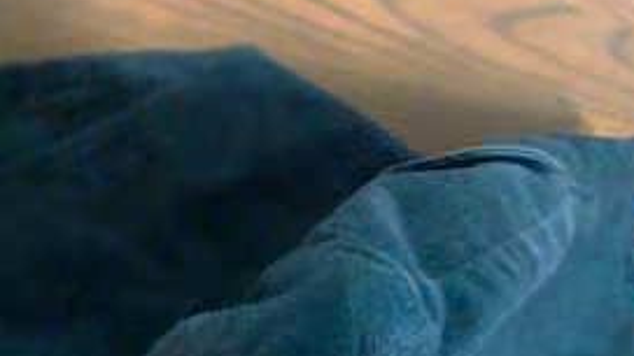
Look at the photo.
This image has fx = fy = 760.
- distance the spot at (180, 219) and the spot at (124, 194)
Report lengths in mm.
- 30 millimeters
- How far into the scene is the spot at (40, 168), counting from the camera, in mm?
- 345 millimeters
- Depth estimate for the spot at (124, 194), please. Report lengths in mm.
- 362 millimeters
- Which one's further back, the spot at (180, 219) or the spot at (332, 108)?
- the spot at (332, 108)
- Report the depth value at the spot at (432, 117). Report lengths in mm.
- 486 millimeters
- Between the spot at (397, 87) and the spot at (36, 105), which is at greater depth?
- the spot at (397, 87)
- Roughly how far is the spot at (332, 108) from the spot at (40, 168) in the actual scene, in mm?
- 170 millimeters
